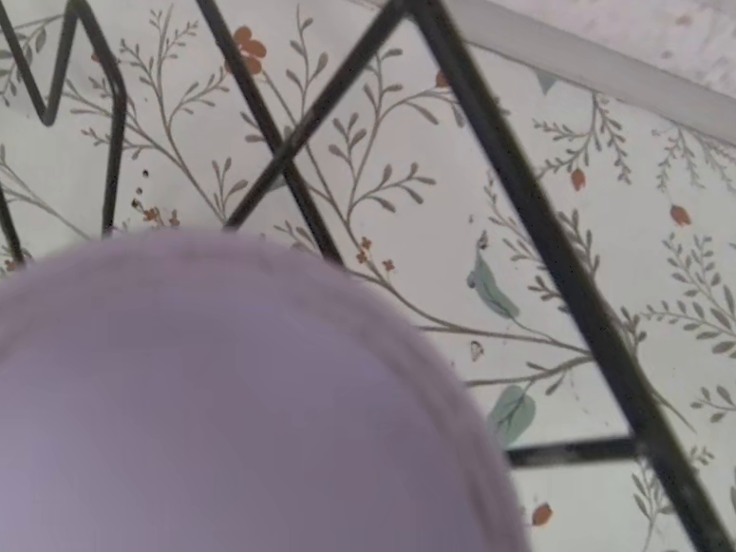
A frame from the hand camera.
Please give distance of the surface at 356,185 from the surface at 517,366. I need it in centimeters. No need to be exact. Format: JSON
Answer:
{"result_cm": 8}
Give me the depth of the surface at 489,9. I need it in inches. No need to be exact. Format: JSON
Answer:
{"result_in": 12}
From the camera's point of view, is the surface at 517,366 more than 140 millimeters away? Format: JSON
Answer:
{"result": true}
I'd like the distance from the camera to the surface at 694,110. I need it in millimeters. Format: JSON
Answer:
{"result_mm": 319}
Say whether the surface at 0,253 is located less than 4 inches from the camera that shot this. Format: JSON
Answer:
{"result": false}
